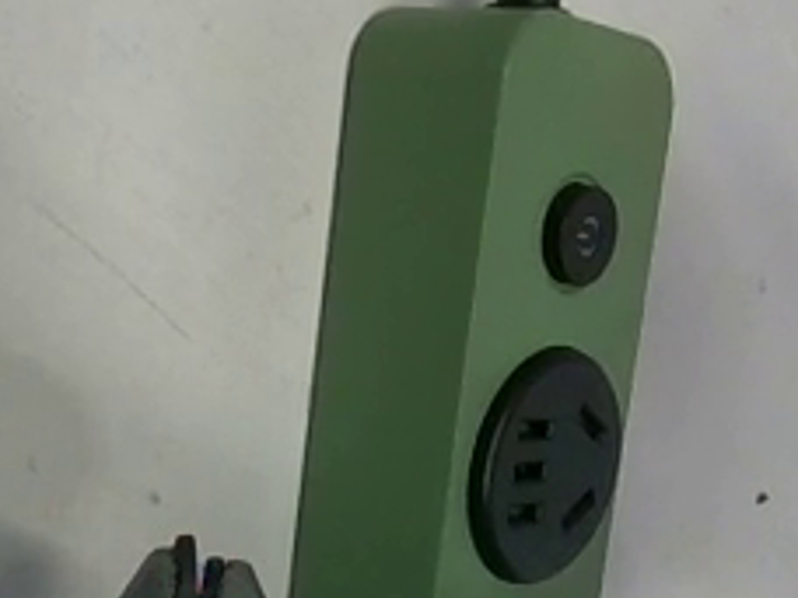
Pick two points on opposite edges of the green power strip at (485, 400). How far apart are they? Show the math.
True size ≈ 4.8 cm
Edge pixels: (316, 381), (622, 417)
Apparent size = √((622 - 316)² + (417 - 381)²) = 308 px
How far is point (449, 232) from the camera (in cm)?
19.0
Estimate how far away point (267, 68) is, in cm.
19.4
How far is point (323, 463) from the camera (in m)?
0.209
